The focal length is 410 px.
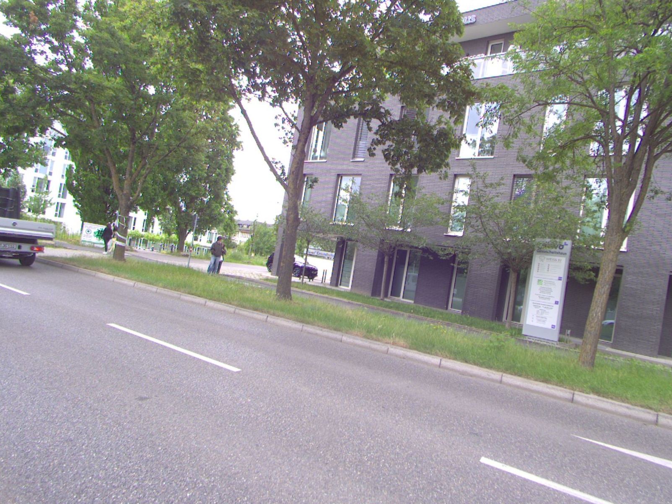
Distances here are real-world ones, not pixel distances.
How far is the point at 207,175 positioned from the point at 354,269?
1668cm

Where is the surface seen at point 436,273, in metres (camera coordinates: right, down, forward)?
(5.03, 1.05, 20.42)

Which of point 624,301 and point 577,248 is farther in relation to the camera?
point 624,301

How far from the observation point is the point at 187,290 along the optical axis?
11211 millimetres

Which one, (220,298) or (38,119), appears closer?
(220,298)

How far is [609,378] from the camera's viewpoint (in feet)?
20.8

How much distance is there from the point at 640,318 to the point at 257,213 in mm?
34276

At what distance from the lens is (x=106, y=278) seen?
501 inches

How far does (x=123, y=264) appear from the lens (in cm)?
1554

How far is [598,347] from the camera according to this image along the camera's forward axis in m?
7.51

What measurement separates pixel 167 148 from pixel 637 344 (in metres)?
19.1

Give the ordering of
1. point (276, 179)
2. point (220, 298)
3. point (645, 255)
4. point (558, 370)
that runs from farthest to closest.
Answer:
1. point (645, 255)
2. point (276, 179)
3. point (220, 298)
4. point (558, 370)

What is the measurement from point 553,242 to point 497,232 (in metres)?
2.94

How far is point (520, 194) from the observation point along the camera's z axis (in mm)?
17394

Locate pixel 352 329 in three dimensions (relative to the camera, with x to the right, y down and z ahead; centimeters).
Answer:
(33, 152, 836)

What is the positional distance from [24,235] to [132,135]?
6291 millimetres

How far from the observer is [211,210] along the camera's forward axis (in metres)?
34.7

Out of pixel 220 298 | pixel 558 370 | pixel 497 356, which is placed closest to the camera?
pixel 558 370

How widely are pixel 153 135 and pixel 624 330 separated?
63.9ft

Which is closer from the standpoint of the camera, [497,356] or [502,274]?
[497,356]

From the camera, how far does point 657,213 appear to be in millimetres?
13994

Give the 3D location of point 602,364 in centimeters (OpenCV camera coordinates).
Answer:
(562, 229, 841)

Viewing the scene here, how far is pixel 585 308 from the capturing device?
53.2 ft
